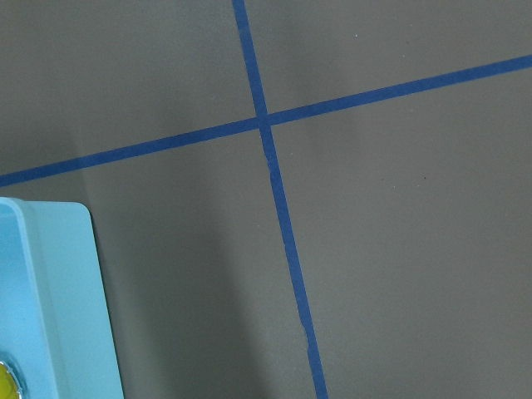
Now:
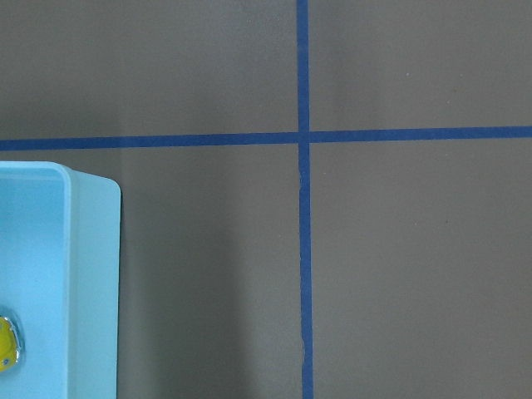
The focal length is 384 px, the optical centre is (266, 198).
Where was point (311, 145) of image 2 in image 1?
[272, 127]
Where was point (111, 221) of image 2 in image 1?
[85, 244]
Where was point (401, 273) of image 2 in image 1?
[388, 240]
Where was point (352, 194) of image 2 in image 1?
[324, 169]
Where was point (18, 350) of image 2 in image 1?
[20, 391]
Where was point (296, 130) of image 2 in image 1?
[254, 115]
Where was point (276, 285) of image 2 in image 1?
[265, 276]
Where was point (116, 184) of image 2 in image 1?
[83, 206]
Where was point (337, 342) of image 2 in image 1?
[337, 321]
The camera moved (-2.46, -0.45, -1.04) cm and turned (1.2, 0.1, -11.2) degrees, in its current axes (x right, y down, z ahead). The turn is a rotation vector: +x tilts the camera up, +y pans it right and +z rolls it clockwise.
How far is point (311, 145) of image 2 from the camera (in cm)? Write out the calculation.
Same point in image 1: (272, 127)
Lens distortion: small
With the camera's turn undone = (272, 127) rotated by (-1.2, -0.1, 11.2) degrees = (284, 138)
Disparity in x = 284 − 311 = -27 px
Pixels from centre = 284 − 266 = 18 px
Depth = (focal length × move right − pixels from centre × move ahead) ÷ disparity = (384 × (-2.46) − 18 × (-1.04)) ÷ (-27) = (-944.64 − (-18.72)) ÷ (-27) = -925.92 ÷ (-27) = 34.3 cm
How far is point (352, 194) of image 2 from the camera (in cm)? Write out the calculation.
Same point in image 1: (324, 169)
Lens distortion: small
With the camera's turn undone = (324, 169) rotated by (-1.2, -0.1, 11.2) degrees = (327, 189)
Disparity in x = 327 − 352 = -25 px
Pixels from centre = 327 − 266 = 61 px
Depth = (focal length × move right − pixels from centre × move ahead) ÷ disparity = (384 × (-2.46) − 61 × (-1.04)) ÷ (-25) = (-944.64 − (-63.44)) ÷ (-25) = -881.2 ÷ (-25) = 35.2 cm
